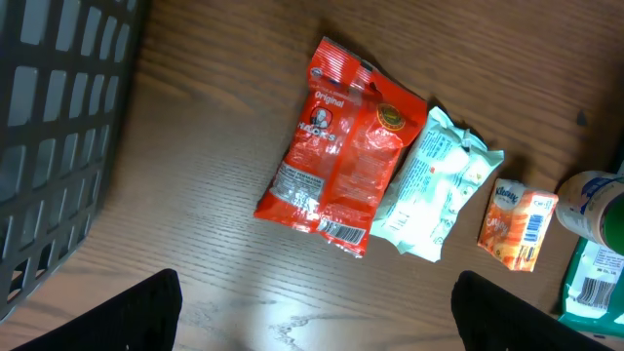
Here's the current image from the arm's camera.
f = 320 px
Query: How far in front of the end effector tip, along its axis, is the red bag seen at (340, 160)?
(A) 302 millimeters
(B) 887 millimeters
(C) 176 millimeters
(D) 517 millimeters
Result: (C) 176 millimeters
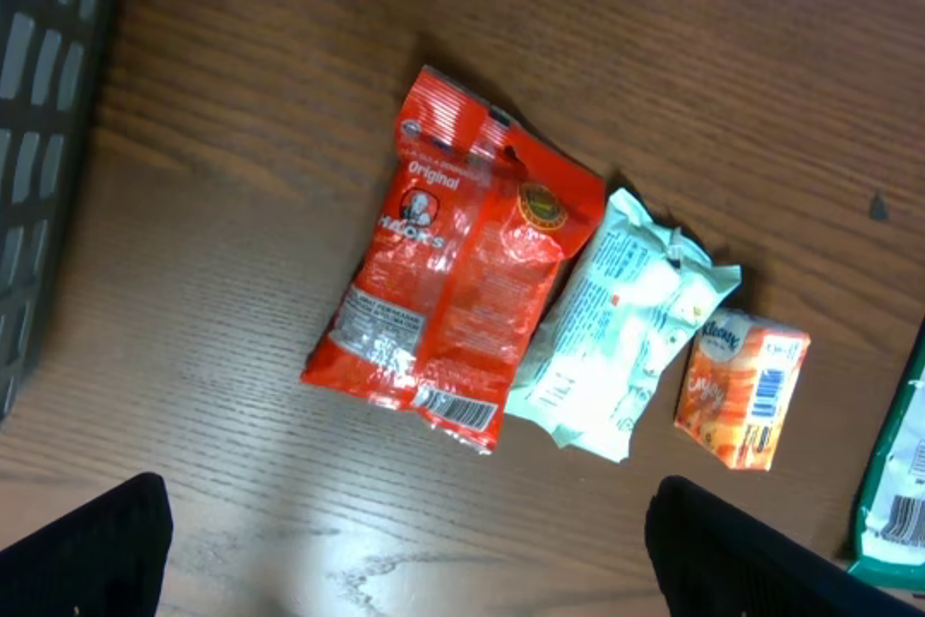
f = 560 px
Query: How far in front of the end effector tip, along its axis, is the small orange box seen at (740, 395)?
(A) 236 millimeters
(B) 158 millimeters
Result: (B) 158 millimeters
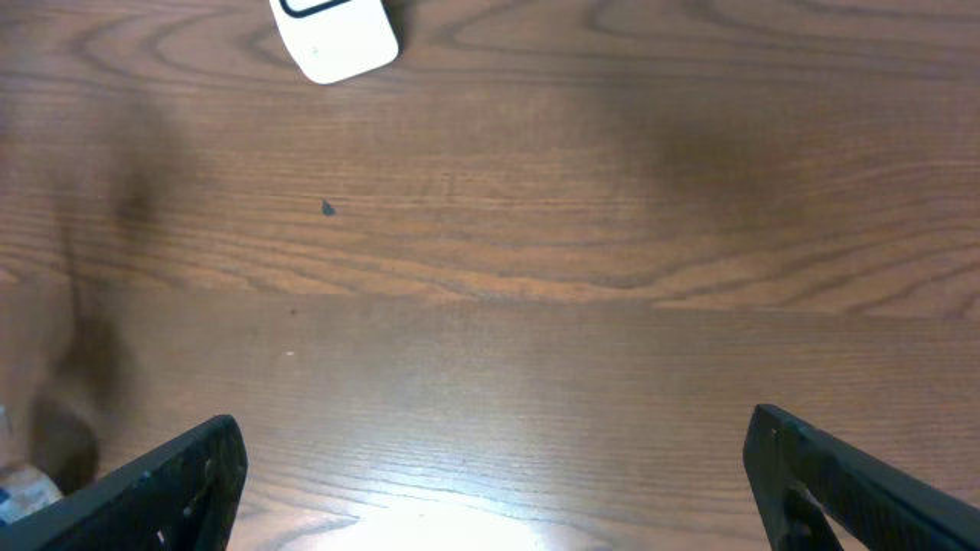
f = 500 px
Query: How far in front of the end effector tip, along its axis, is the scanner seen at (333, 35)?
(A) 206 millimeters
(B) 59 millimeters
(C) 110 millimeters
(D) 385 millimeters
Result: (D) 385 millimeters
